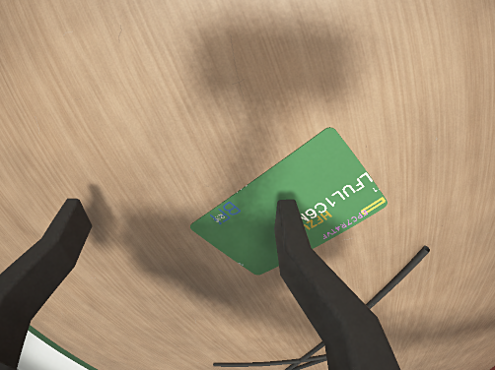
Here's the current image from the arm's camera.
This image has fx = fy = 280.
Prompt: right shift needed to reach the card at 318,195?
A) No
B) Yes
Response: B

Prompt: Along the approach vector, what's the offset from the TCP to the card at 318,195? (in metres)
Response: 0.007 metres.

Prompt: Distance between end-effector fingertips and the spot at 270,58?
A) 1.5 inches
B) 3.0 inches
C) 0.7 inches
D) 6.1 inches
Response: B

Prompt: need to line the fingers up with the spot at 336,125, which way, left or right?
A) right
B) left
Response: A

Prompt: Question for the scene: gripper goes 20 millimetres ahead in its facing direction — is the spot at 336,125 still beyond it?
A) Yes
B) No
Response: B

